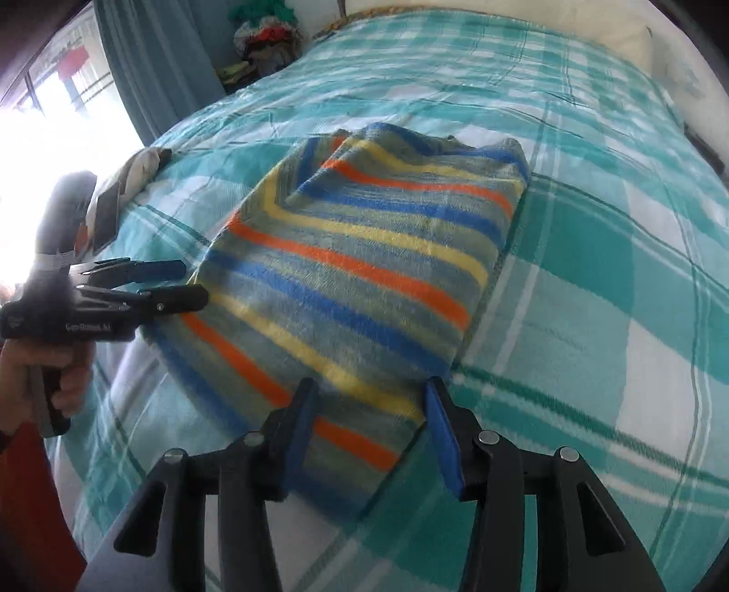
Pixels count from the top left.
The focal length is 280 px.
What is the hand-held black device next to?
It is next to the left side of the striped fabric on the bed.
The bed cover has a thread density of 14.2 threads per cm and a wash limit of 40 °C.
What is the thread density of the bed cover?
14.2 threads per cm
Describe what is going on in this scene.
A striped piece of fabric lies on a bed with a green and white checked cover. Black gripper fingers reach in from the bottom edge, and a hand at the left holds another black gripper-like device close to the fabric. A curtain and a pile of colourful cloth are in the background.
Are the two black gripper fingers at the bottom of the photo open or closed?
Open, spread apart
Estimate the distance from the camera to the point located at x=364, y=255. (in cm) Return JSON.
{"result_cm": 14.4}
